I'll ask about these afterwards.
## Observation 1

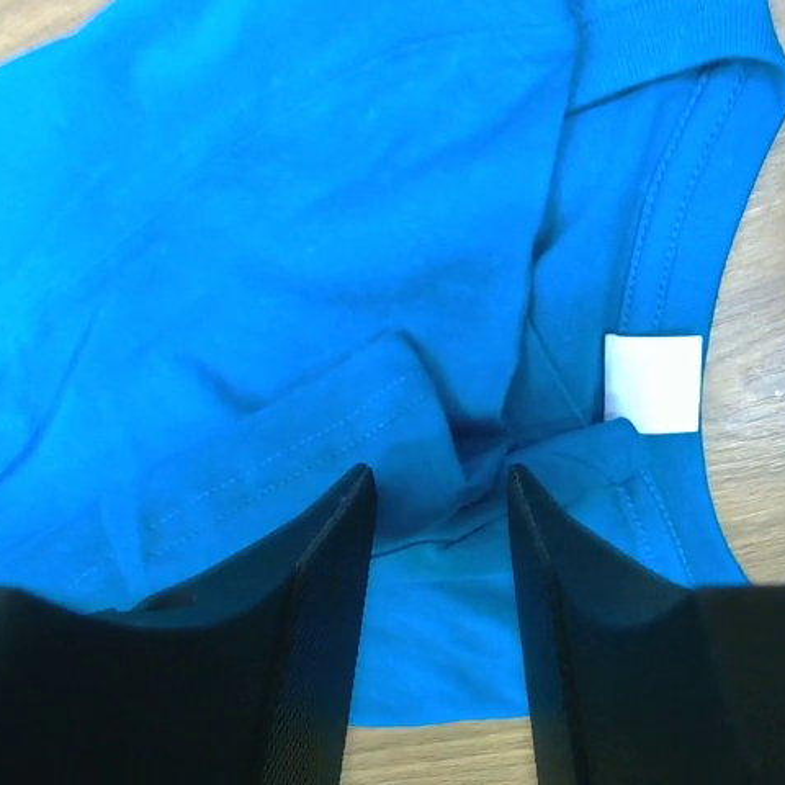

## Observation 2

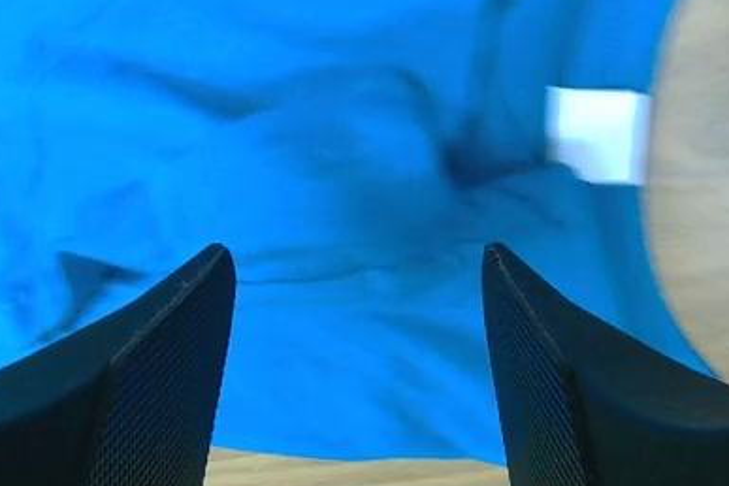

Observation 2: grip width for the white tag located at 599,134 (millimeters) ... 29
